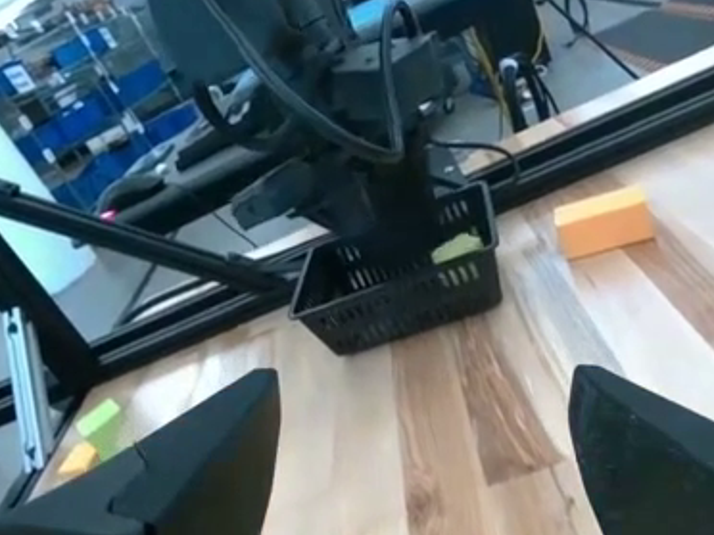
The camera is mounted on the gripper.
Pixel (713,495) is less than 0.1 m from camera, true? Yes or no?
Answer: Yes.
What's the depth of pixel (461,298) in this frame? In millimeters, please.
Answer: 424
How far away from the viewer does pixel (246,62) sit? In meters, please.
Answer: 0.309
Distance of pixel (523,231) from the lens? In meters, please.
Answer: 0.505
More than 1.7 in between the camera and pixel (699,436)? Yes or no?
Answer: Yes.
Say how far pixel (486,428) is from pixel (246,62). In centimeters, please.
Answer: 22.9
